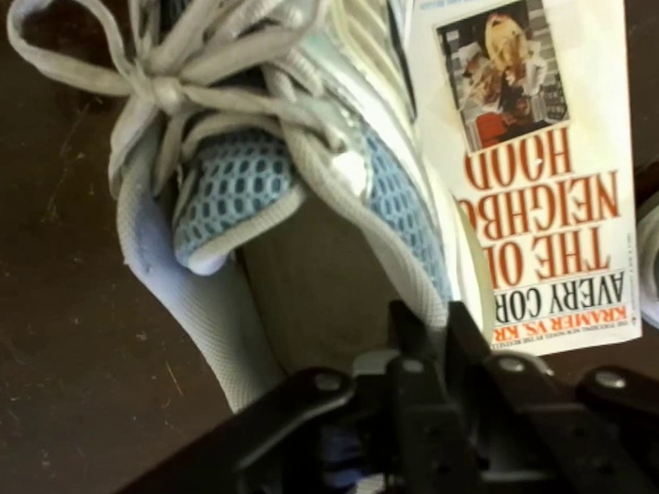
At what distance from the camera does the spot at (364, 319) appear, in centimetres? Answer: approx. 19.4 centimetres
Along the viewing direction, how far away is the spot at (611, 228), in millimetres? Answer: approx. 286 millimetres
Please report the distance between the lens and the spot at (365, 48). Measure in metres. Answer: approx. 0.152 metres
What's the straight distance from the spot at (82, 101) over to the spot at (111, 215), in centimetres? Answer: approx. 6.2 centimetres
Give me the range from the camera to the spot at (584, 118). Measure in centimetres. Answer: approx. 27.4 centimetres
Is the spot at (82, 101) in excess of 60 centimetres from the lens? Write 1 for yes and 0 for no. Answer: 0
